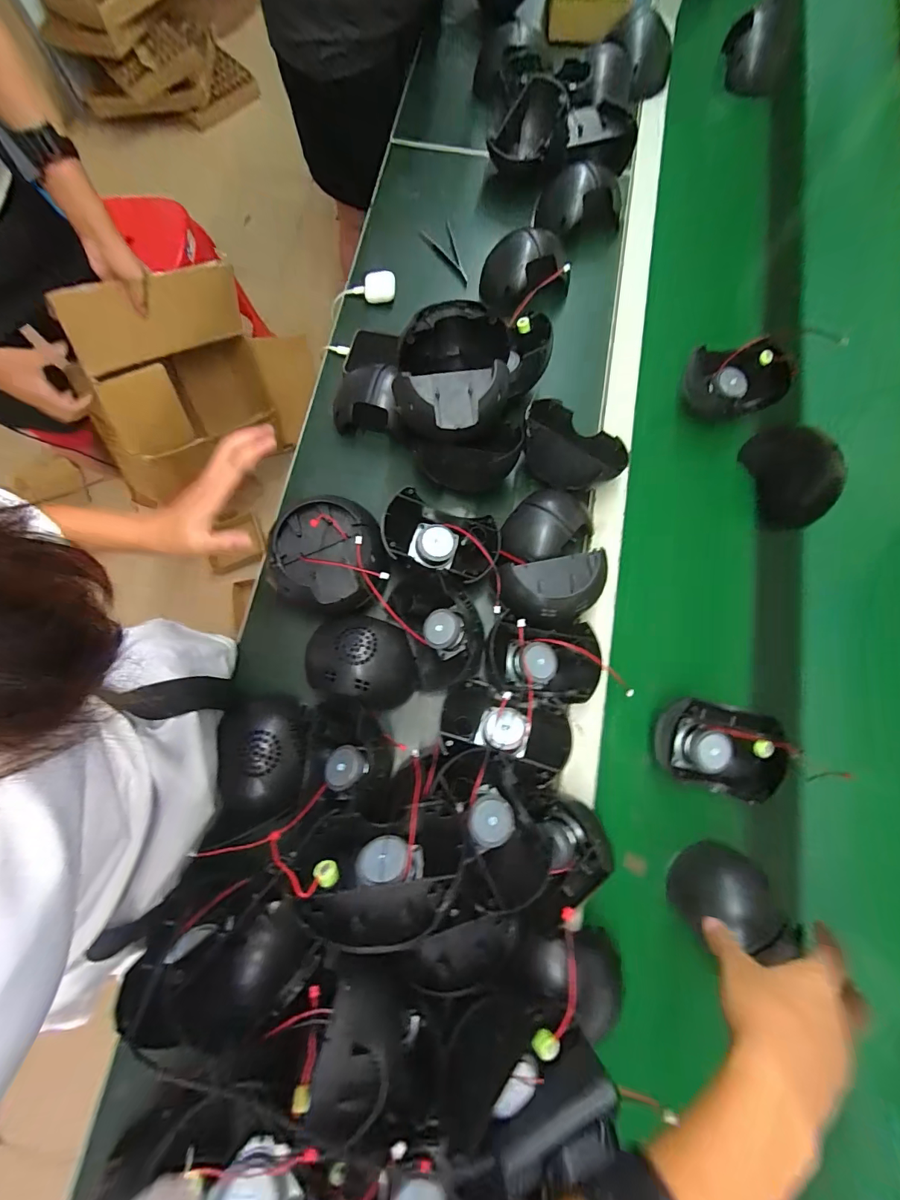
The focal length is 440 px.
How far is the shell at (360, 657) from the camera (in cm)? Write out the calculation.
Opposite edges: (304, 664), (416, 664)
Actual size ≈ 12.5 cm
Size in the image = 416 - 304 = 112 px
Depth = focal length × actual size / size in the image = 440 × 12.5 / 112 = 49.1 cm
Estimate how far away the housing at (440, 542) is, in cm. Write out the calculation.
Opposite edges: (383, 517), (498, 558)
Actual size ≈ 14.2 cm
Size in the image = √((498 - 383)² + (558 - 517)²) = 122 px
Depth = focal length × actual size / size in the image = 440 × 14.2 / 122 = 51.2 cm
